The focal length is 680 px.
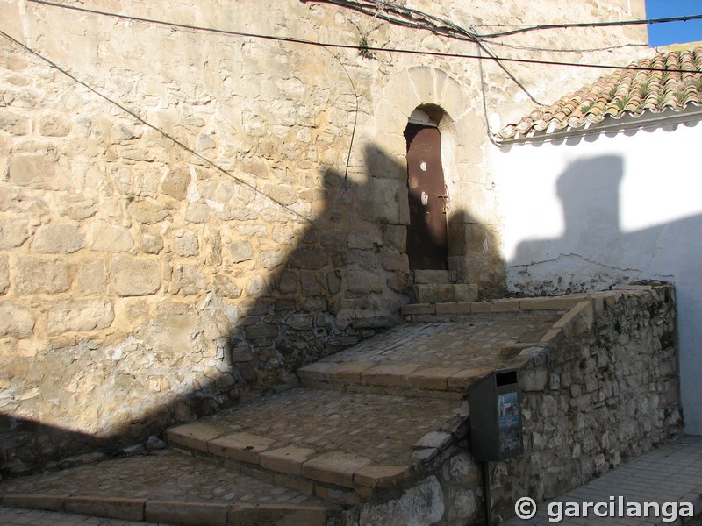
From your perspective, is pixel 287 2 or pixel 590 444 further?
pixel 287 2

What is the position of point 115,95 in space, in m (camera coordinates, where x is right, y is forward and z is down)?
(-1.93, 5.53, -1.37)

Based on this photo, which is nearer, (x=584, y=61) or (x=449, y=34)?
(x=449, y=34)

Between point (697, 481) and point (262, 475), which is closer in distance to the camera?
point (262, 475)

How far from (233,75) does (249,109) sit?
0.33 m

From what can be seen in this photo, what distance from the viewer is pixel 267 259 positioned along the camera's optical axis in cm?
629

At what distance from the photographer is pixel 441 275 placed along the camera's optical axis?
7.88 metres

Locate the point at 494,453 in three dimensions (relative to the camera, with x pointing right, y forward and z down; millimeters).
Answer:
(875, 4125, 1164)

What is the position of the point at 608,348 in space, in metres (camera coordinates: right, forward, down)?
(2.25, 5.92, 0.75)

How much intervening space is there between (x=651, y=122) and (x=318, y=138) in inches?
148

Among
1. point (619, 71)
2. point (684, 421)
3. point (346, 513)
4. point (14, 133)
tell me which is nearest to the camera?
point (346, 513)

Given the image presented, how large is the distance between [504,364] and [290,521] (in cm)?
198

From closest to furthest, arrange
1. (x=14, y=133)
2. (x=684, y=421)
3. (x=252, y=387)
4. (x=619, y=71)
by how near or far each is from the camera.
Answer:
(x=14, y=133) → (x=252, y=387) → (x=684, y=421) → (x=619, y=71)

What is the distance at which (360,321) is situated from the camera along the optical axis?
6.91 metres

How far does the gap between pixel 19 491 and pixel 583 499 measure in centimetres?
392

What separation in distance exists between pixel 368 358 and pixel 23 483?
2.88 metres

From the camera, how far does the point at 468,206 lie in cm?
818

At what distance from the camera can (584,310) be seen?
554 cm

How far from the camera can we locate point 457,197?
8.16 metres

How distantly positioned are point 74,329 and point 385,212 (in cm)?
344

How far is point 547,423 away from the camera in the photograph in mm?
4965

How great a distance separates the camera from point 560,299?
19.9ft

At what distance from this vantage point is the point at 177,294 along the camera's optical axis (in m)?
5.68
